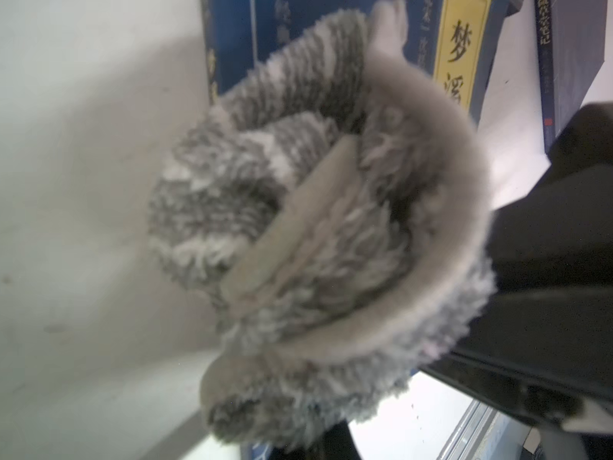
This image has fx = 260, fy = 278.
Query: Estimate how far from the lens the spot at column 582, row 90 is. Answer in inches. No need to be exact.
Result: 9 in
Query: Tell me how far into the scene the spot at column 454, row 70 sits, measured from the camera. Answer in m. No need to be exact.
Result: 0.11 m
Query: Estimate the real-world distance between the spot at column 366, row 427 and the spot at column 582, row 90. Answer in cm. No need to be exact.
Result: 34 cm
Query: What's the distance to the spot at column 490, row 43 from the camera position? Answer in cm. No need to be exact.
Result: 12 cm
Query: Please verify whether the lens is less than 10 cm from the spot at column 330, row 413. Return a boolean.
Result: true
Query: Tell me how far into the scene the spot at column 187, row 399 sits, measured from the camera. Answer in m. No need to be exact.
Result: 0.08 m
